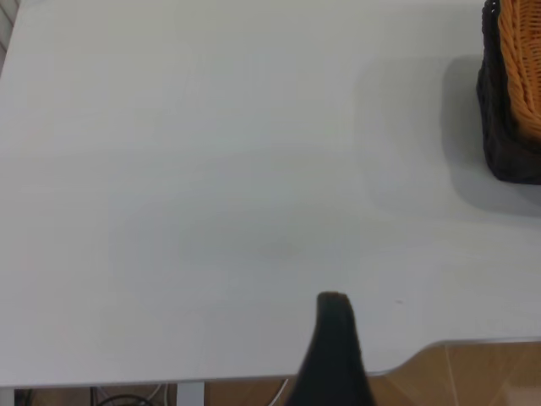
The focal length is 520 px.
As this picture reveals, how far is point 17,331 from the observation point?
457mm

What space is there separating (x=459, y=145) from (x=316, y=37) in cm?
21.0

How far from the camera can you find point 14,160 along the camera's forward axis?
0.534 metres

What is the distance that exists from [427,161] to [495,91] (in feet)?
0.326

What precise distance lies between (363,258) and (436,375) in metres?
0.718

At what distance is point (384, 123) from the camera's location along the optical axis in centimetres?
56.1

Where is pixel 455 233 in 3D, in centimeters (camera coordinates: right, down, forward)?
(17.2, 2.3, 50.2)

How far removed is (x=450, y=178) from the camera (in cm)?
52.9

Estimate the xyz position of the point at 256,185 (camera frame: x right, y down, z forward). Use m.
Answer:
(-0.020, -0.024, 0.524)

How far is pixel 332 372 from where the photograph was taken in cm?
9.0

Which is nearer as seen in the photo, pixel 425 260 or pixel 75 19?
pixel 425 260

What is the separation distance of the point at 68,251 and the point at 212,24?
1.036ft

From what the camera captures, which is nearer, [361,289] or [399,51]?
[361,289]

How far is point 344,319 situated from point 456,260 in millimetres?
411

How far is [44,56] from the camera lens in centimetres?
59.8

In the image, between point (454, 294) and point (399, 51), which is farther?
point (399, 51)

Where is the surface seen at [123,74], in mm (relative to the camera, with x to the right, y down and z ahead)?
(-171, -152, 587)

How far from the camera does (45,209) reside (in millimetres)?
509

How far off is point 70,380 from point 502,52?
1.520ft

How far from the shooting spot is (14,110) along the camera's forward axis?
1.846 ft

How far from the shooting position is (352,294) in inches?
18.66
